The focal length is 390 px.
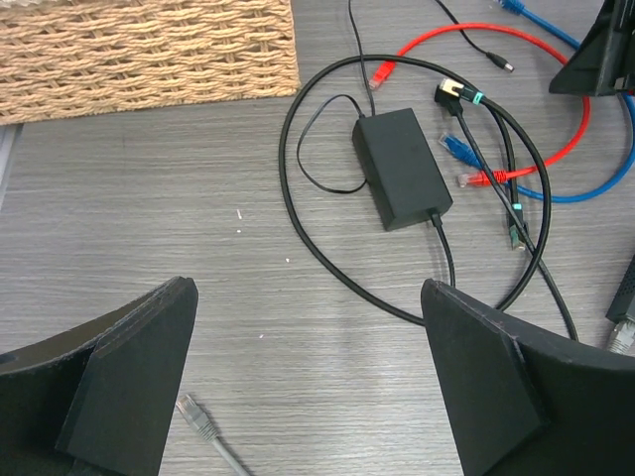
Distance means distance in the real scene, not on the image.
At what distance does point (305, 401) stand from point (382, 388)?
6.6 cm

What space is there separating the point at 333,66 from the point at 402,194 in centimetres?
18.1

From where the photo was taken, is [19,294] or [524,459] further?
[19,294]

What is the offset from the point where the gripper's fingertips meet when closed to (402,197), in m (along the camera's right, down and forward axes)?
(0.076, -0.055, 0.189)

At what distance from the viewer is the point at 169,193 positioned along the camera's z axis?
1.265 feet

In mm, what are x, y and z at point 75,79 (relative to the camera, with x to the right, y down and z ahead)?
(-231, -153, 366)

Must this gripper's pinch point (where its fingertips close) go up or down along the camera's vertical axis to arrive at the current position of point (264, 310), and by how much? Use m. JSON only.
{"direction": "down", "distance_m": 0.045}

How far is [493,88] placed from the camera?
419 mm

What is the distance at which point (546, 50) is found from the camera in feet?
1.406

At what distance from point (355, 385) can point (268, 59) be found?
30.8 centimetres

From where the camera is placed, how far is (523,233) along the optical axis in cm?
35.5

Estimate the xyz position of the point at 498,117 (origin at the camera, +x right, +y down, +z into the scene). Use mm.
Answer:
(182, -124, 391)

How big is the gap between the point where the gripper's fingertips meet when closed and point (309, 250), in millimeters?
217

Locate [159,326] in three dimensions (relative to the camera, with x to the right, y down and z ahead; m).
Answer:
(-0.046, 0.025, 0.112)

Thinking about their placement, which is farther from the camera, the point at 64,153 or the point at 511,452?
the point at 64,153

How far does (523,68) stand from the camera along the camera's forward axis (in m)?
0.427

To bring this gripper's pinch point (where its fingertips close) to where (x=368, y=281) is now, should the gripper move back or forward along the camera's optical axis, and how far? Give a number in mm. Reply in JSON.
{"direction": "forward", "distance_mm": 206}

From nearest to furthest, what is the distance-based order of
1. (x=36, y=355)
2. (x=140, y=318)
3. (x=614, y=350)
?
(x=36, y=355) < (x=140, y=318) < (x=614, y=350)

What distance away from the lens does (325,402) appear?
32.4 cm

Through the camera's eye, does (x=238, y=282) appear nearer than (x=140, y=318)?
No

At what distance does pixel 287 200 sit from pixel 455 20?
0.297 m

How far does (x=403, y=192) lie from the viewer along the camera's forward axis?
1.116 ft

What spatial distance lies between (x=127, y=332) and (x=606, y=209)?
43.2 cm

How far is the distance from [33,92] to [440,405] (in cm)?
47.6

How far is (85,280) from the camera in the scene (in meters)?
0.359

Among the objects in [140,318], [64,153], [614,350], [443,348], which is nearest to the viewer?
[140,318]

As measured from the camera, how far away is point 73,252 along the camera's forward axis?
368 mm
